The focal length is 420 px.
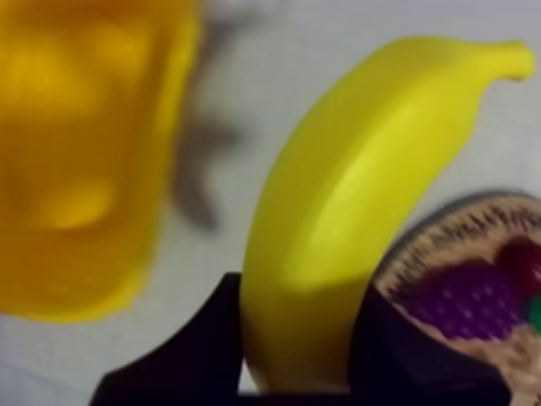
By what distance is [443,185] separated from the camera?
34.7 cm

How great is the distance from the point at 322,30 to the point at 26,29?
0.243 meters

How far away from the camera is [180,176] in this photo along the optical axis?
326 millimetres

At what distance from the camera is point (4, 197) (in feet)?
0.931

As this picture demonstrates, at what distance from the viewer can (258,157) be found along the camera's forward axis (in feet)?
1.083

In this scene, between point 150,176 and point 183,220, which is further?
point 183,220

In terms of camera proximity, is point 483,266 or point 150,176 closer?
point 150,176

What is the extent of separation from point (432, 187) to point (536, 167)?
0.125 meters

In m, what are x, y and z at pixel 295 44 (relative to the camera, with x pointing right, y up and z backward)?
(0.019, 0.127, -0.318)

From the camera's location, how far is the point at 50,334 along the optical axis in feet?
1.090

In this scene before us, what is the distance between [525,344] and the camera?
385mm

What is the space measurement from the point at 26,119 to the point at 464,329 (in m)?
0.407

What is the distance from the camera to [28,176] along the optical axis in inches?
11.71

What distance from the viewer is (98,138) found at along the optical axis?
0.304 m

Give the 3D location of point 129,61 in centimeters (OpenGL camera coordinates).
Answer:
(-10.9, 10.9, -29.4)

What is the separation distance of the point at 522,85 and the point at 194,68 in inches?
11.90

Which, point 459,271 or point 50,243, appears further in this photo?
point 459,271
